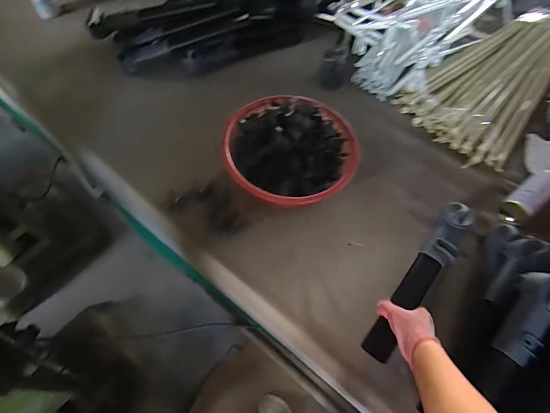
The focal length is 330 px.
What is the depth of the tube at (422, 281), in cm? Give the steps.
Endpoints: (467, 206), (372, 357)
True span ~ 35.4 cm
Span in the image = sqrt((467 - 372)**2 + (357 - 206)**2) = 178 px
Depth = focal length * true span / span in the image = 330 * 35.4 / 178 = 65.6 cm
